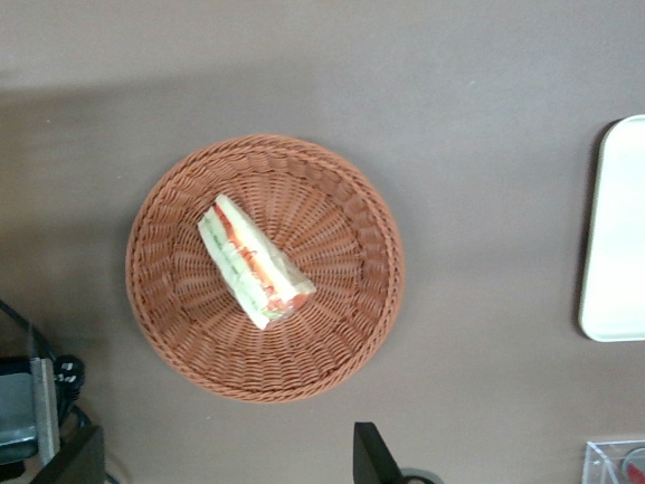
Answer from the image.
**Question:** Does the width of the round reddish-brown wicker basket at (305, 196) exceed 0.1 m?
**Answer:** Yes.

